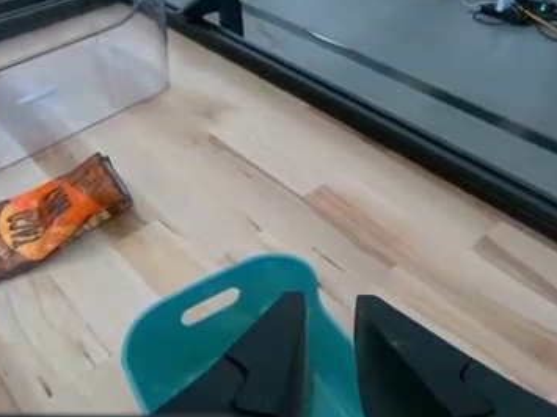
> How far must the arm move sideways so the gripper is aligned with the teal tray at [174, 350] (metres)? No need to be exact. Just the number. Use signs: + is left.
0.07
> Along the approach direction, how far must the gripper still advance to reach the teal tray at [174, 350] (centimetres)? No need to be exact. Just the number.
13
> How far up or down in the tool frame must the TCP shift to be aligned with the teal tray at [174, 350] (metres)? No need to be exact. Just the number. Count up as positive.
-0.10
